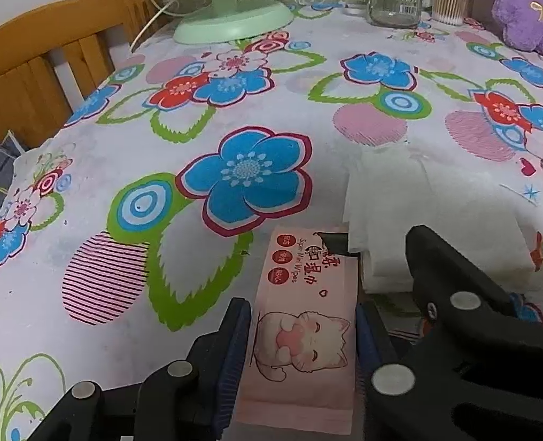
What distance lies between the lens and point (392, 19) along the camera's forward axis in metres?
0.354

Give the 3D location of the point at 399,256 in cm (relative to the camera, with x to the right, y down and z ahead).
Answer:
(5.0, 1.4, 12.1)

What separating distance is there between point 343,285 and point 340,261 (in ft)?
0.039

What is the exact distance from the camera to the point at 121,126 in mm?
258

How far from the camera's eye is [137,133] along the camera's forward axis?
0.246 metres

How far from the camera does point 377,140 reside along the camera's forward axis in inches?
8.11

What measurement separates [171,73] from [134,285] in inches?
10.02

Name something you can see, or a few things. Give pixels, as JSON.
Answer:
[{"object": "wooden headboard", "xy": [30, 83]}]

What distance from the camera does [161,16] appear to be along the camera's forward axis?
0.475 m

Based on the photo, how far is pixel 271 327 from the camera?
0.382 ft

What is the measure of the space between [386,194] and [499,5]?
46.5 centimetres

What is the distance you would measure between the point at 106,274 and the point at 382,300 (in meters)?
0.140

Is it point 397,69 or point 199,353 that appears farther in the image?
point 397,69

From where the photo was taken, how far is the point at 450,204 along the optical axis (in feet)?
0.415

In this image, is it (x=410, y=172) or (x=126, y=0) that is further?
(x=126, y=0)

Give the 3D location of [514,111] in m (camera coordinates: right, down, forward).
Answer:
(0.214, -0.099, 0.223)

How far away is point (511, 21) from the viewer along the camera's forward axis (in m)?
0.318

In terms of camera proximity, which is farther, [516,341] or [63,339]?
[63,339]
